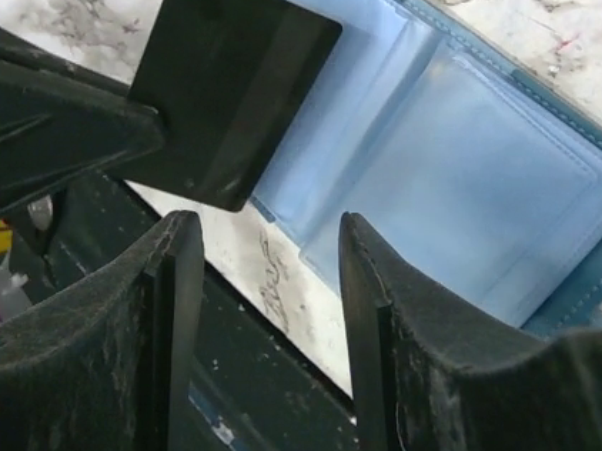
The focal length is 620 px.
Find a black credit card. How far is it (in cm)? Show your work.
Position in the image: (231, 102)
Endpoints: (140, 62), (290, 124)
Size in the image = √((290 - 140)² + (124 - 62)²) = 162 px
Actual size ≈ 5.4 cm
Distance from the camera = focal length · actual size / size in the image = 620 · 5.4 / 162 = 20.7 cm
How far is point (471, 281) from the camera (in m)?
0.19
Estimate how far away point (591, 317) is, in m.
0.17
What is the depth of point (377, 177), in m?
0.21
